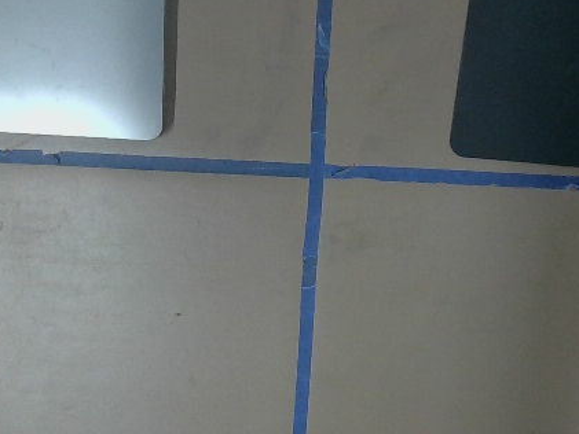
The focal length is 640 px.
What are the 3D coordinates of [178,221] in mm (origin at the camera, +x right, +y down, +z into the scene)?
(-78, 3, 447)

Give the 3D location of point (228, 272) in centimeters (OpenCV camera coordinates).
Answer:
(-4.3, 4.0, 45.4)

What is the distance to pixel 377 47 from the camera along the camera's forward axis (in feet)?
1.396

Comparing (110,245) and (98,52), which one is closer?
(98,52)

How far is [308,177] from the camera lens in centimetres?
44.2

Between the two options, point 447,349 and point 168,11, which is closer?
point 168,11

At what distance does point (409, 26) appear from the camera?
1.389ft

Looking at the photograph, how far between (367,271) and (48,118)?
0.797ft

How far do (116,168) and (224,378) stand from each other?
0.562ft

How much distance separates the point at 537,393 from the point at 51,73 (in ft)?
1.349

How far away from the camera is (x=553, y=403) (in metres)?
0.474

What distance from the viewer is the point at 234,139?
0.436 meters

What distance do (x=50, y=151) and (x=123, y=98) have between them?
64 mm

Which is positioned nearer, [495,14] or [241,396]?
[495,14]

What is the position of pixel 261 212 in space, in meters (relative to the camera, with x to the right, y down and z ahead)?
(-0.019, -0.003, 0.446)

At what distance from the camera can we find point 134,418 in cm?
47.4

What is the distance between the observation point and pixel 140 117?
42.9 centimetres

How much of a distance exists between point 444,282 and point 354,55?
17.0 cm

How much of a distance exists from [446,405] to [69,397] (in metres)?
0.279

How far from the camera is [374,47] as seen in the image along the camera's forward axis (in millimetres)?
426

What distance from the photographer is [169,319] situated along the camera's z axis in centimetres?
46.0
